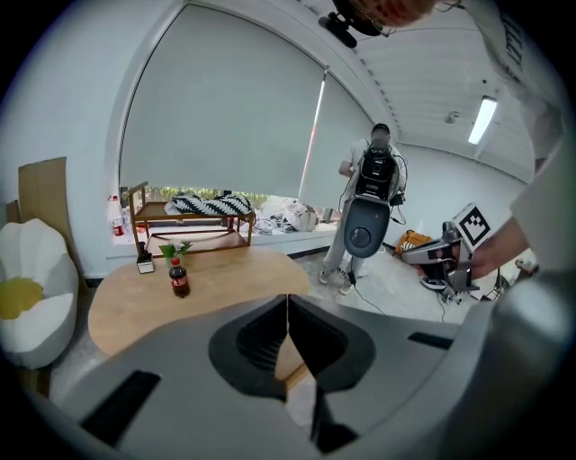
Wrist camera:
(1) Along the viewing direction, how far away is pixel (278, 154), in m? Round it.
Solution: 1.23 metres
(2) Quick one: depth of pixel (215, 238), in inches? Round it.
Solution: 36 inches
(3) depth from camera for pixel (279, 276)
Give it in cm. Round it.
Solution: 67 centimetres
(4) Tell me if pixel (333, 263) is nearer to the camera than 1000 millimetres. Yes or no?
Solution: No
